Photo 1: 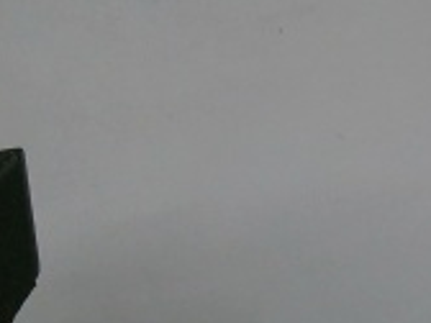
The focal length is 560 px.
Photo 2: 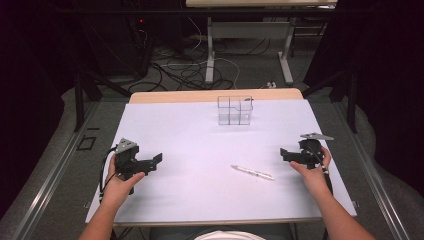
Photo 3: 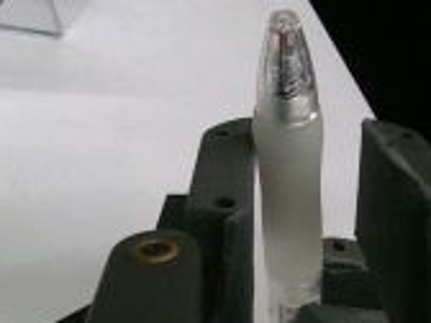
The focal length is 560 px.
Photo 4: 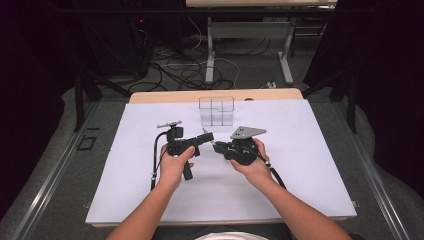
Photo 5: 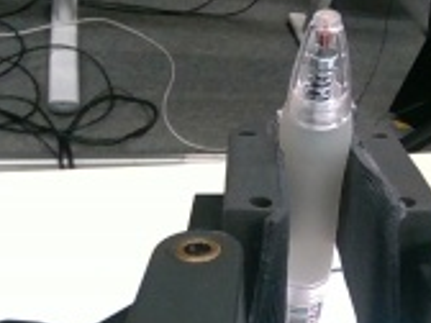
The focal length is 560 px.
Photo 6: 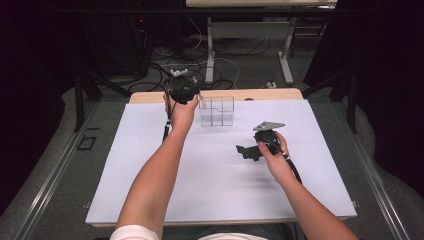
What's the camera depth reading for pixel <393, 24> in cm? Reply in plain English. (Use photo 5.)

Somewhere near 194.0 centimetres.

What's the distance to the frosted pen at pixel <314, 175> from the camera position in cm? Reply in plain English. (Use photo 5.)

The frosted pen at pixel <314, 175> sits about 9.9 centimetres away.

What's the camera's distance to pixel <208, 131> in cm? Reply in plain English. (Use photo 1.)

I'd estimate 21.2 centimetres.

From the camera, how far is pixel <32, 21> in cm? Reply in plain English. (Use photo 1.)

Pixel <32, 21> sits about 24.0 centimetres away.

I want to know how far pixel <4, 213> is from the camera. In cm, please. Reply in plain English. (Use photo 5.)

Maybe 35.2 centimetres.

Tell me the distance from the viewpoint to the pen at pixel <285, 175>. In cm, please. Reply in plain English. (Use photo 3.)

9.7 centimetres or so.

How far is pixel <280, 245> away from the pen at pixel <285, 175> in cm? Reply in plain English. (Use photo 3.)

~2.6 centimetres

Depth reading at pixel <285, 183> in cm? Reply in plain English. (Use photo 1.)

Depth: 20.1 centimetres.

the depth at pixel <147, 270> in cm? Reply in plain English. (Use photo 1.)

Around 17.4 centimetres.

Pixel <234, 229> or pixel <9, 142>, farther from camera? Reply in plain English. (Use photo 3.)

It's pixel <9, 142>.

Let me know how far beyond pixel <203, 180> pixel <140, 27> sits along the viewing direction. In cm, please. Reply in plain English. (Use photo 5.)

Pixel <140, 27> is farther by 121.1 centimetres.

